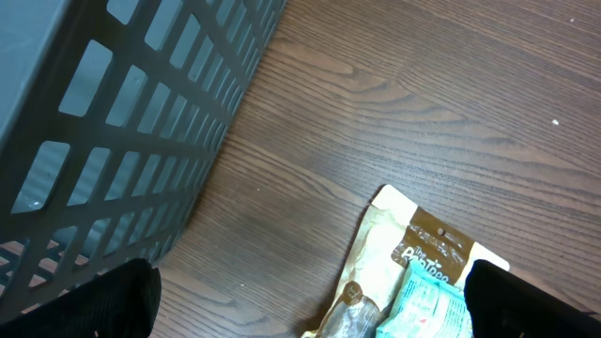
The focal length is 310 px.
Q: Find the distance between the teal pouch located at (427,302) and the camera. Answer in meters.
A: Approximately 0.28 m.
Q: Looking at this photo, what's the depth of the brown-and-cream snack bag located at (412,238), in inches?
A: It's 12 in away.
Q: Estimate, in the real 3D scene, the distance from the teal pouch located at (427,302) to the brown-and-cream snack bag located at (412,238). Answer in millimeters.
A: Somewhere around 60 mm.
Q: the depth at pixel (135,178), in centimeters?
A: Maybe 17 cm.
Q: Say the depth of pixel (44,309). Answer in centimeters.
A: That's 6 cm.
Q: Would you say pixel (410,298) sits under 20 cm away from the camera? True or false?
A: False
